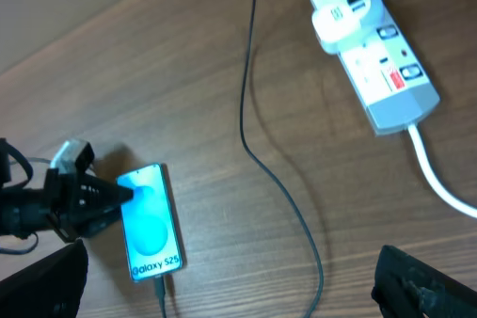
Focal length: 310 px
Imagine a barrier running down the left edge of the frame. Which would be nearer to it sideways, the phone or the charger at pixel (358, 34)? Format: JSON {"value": "the phone"}
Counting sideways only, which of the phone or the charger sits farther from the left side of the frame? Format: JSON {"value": "the charger"}
